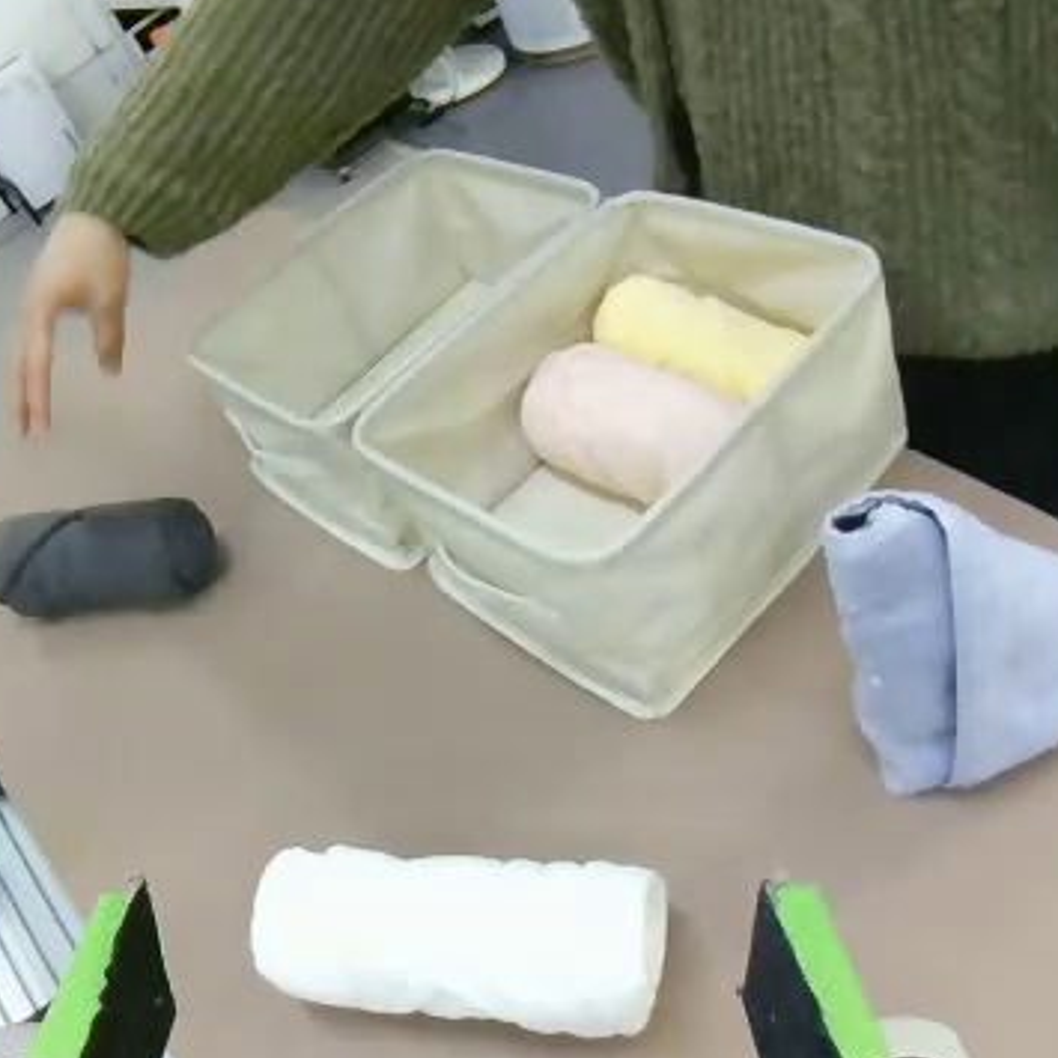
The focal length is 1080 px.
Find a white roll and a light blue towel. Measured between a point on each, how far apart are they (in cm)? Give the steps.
White roll: at (546, 949), depth ≈ 47.4 cm
Light blue towel: at (999, 645), depth ≈ 44.7 cm
Offset across the image ≈ 24.9 cm
Depth offset = 47.4 - 44.7 = 2.7 cm
Distance = sqrt(offset across the image^2 + depth offset^2) = sqrt(24.9^2 + 2.7^2) = 25.0 cm
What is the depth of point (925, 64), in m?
0.51
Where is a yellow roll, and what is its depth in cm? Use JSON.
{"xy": [666, 326], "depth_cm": 69.0}
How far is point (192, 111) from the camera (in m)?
0.63
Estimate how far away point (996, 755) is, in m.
0.49
